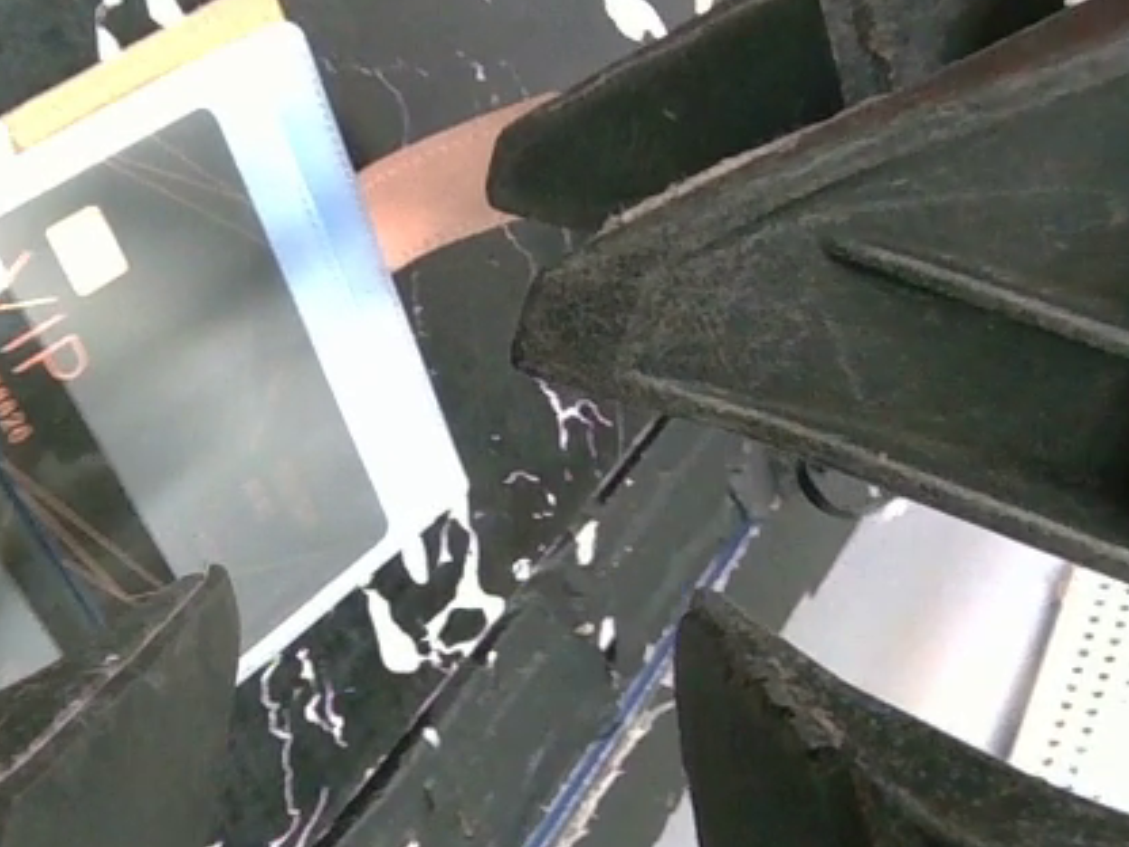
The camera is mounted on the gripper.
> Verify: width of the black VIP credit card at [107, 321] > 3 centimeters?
yes
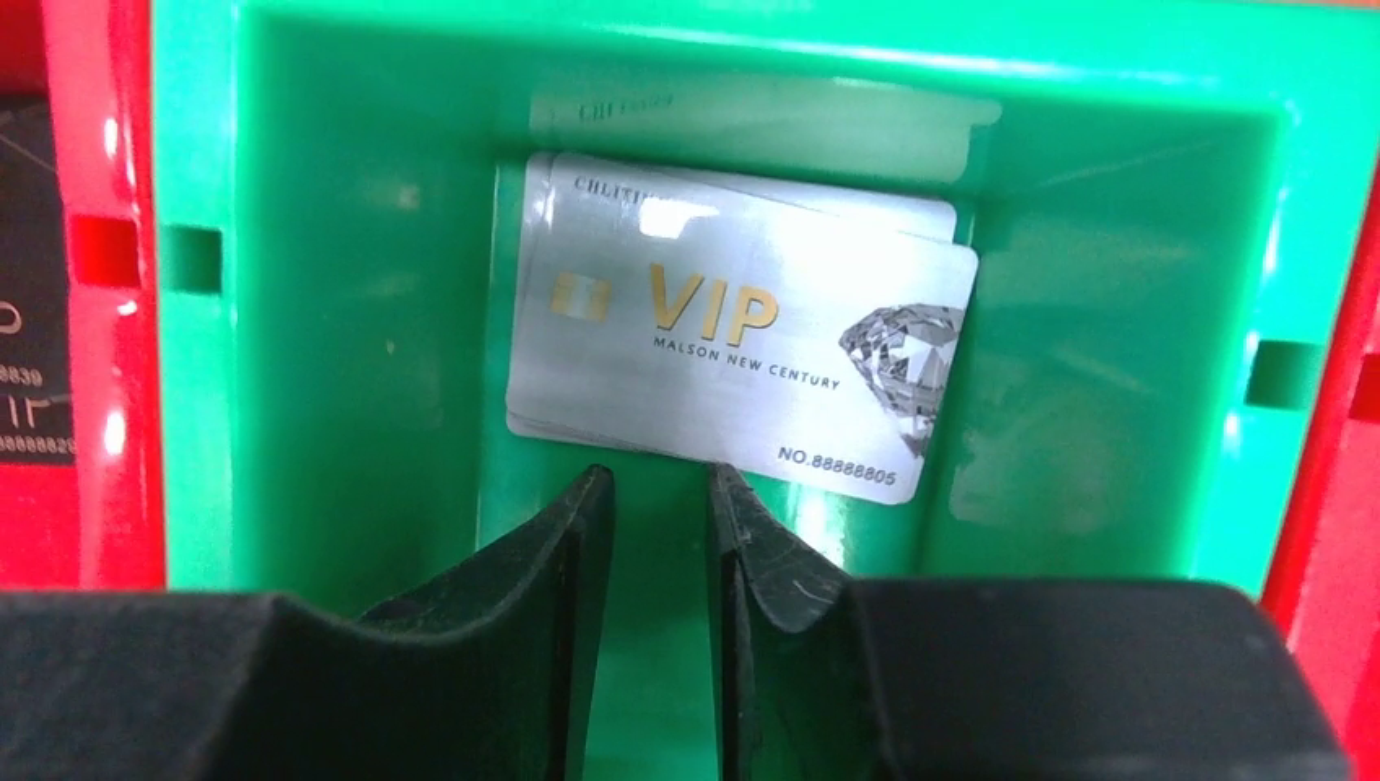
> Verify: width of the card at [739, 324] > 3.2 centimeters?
yes
